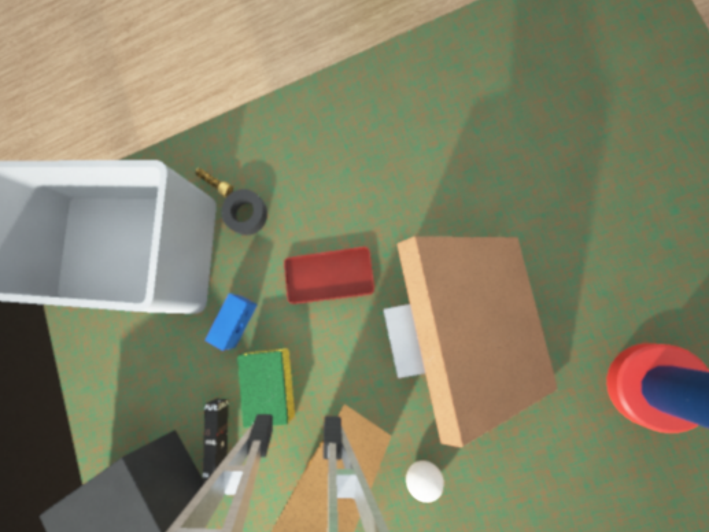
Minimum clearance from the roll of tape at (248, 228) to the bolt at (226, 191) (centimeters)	0.8
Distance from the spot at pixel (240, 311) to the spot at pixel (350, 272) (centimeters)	14.5
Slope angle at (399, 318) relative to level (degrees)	0
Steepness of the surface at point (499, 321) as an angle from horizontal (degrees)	44
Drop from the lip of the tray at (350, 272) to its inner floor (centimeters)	0.8
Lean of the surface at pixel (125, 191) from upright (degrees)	0
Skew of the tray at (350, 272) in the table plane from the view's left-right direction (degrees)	7
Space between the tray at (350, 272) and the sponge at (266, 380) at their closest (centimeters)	5.8
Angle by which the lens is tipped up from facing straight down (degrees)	10
